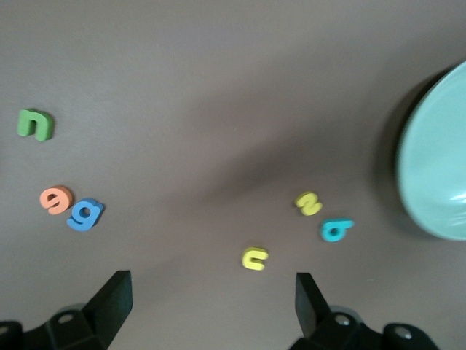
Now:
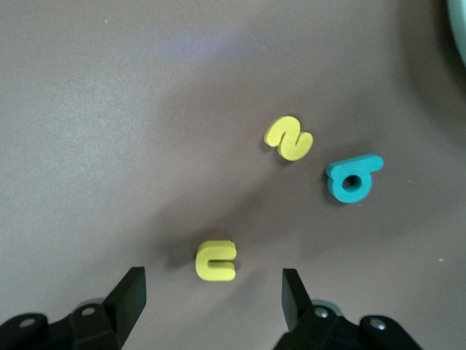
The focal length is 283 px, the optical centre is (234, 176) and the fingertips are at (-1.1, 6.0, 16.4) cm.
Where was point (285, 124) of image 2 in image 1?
[309, 197]
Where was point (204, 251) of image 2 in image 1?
[249, 252]
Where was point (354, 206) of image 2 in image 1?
[332, 243]
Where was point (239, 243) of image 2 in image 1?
[269, 251]
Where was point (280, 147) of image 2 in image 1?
[303, 207]
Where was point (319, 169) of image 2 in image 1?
[319, 221]
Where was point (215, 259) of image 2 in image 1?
[254, 257]
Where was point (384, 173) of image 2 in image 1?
[352, 229]
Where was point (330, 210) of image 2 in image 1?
[319, 243]
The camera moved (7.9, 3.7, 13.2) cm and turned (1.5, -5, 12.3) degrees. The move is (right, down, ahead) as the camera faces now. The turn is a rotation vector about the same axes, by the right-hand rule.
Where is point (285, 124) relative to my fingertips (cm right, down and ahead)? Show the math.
In image 1: (309, 197)
Lens distortion: small
Without the rotation = (309, 197) rotated by (-1.5, 5, -12.3) degrees = (340, 185)
Disparity in y = 185 - 124 = 61 px
Pixels from centre = 185 - 176 = 9 px
Depth = (focal length * move down - pixels from centre * move ahead) / disparity = (283 * 3.7 - 9 * 13.2) / 61 = (1047.1 - 118.8) / 61 = 928.3 / 61 = 15.2 cm
Right of the camera = (x - centre x) * depth / focal length = (285 - 234) * 15.2 / 283 = 2.7 cm
Down from the camera = (y - centre y) * depth / focal length = (124 - 176) * 15.2 / 283 = -2.8 cm
Offset = (right, down, depth) - fingertips = (2.7, -2.8, 15.2) - (-1.1, 6.0, 16.4) = (3.8, -8.8, -1.2) cm
Between the fingers? no
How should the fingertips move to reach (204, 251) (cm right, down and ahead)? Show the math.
In image 1: (249, 252)
Lens distortion: small
Without the rotation = (249, 252) rotated by (-1.5, 5, -12.3) degrees = (291, 253)
Disparity in x = 291 - 204 = 87 px
Pixels from centre = 291 - 234 = 57 px
Depth = (focal length * move right - pixels from centre * move ahead) / disparity = (283 * 7.9 - 57 * 13.2) / 87 = (2235.7 - 752.4) / 87 = 1483.3 / 87 = 17.0 cm
Right of the camera = (x - centre x) * depth / focal length = (204 - 234) * 17.0 / 283 = -1.8 cm
Down from the camera = (y - centre y) * depth / focal length = (251 - 176) * 17.0 / 283 = 4.5 cm
Offset = (right, down, depth) - fingertips = (-1.8, 4.5, 17.0) - (-1.1, 6.0, 16.4) = (-0.7, -1.5, 0.6) cm
Between the fingers? maybe
